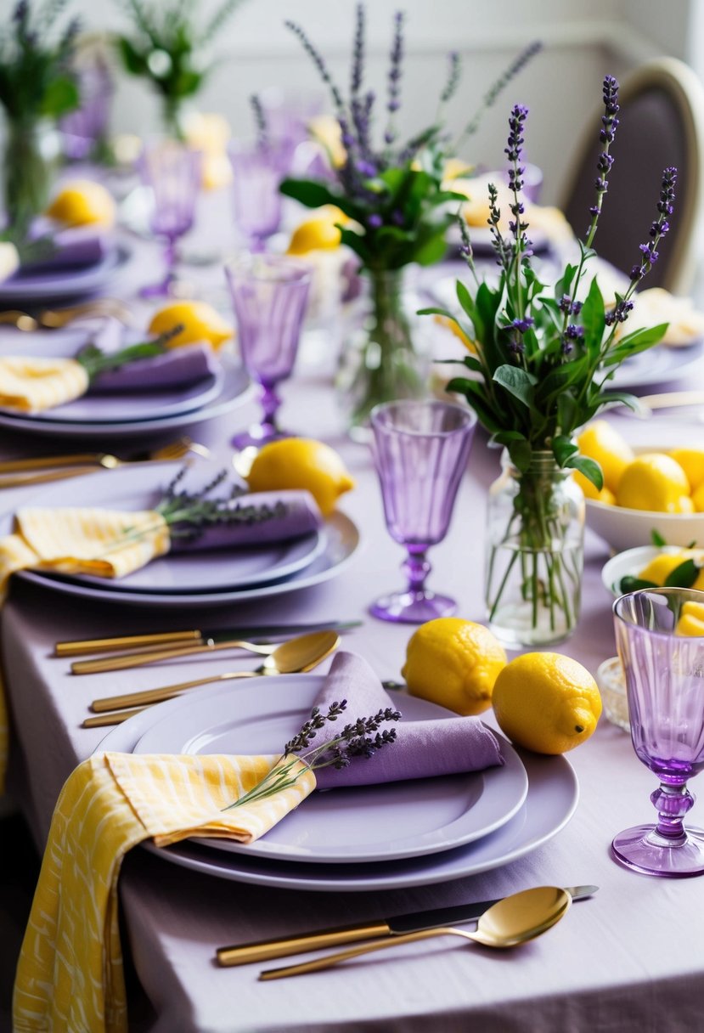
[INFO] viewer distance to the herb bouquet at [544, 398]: 55.4 inches.
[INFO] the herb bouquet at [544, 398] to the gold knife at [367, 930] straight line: 17.1 inches.
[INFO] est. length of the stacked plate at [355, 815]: 11.0 inches.
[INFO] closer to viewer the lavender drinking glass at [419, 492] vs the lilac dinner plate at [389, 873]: The lilac dinner plate.
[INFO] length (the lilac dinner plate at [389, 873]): 10.8 inches.
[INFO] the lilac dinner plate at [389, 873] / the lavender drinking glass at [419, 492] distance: 16.7 inches.
